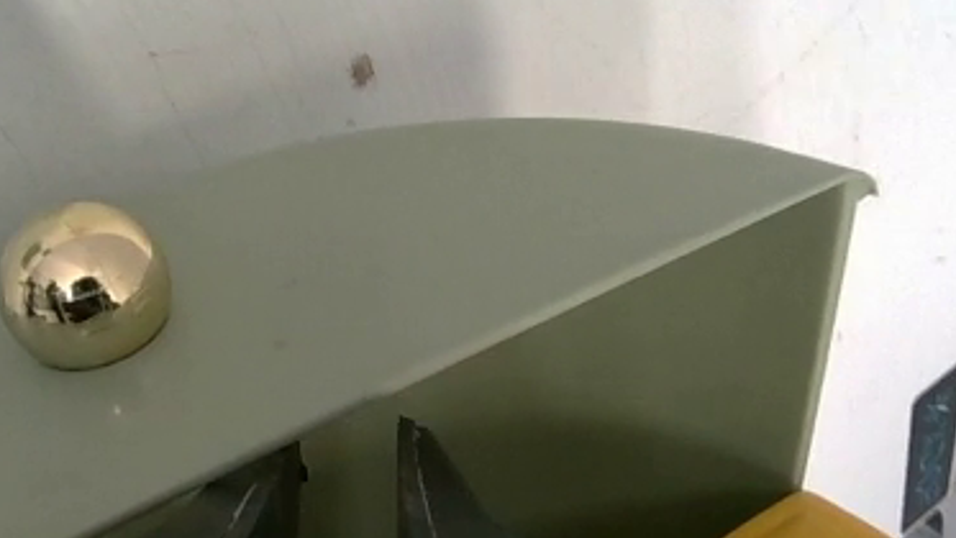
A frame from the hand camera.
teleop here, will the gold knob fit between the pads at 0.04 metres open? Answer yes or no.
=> yes
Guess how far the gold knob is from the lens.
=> about 0.127 metres
